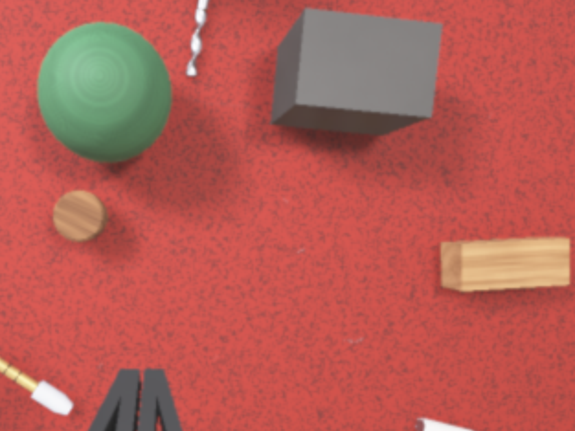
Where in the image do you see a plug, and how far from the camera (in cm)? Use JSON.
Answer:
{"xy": [39, 391], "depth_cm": 24.3}

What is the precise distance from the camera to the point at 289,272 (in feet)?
0.969

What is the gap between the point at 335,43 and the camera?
0.251 m

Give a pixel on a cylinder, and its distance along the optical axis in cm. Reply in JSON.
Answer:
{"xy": [79, 215], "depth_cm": 24.0}

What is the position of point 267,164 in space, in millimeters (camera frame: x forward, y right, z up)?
(292, -14, 30)

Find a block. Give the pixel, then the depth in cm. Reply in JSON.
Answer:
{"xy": [355, 72], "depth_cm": 25.4}

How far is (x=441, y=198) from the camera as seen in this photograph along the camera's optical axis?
1.057 feet

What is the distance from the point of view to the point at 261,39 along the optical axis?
29.2cm

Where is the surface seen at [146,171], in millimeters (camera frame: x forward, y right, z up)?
(272, -83, 26)

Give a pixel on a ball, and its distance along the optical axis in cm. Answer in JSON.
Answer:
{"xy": [105, 92], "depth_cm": 20.5}

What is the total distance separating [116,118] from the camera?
21.0cm

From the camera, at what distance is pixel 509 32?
0.335 m

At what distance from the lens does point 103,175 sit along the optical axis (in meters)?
0.265

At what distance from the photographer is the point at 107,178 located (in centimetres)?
26.6
